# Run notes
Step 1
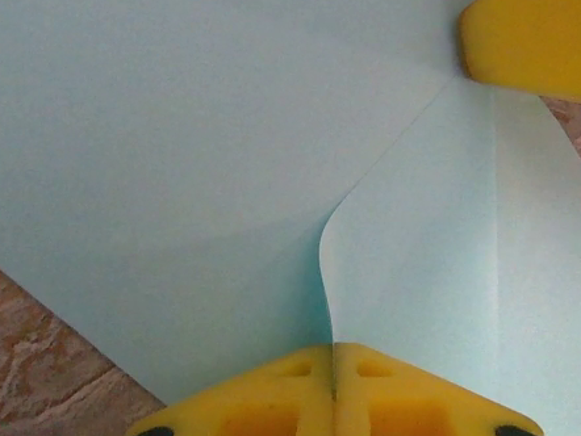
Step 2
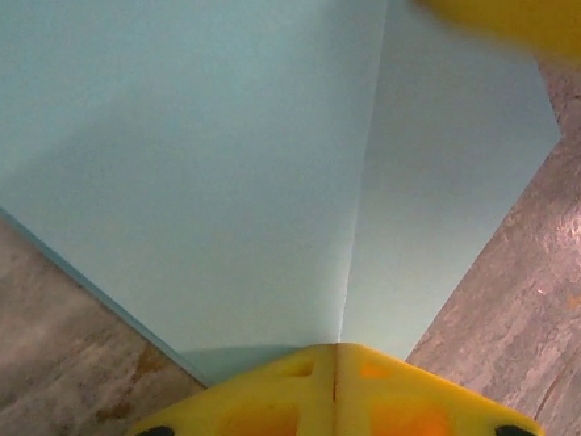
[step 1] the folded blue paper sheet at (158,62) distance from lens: 8.2 cm
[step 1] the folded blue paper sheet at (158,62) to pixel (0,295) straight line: 4.2 cm
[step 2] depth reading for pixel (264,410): 7.4 cm
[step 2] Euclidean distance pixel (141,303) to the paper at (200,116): 2.7 cm
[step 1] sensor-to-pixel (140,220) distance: 8.3 cm
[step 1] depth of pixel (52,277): 7.9 cm
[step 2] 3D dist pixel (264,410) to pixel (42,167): 4.3 cm
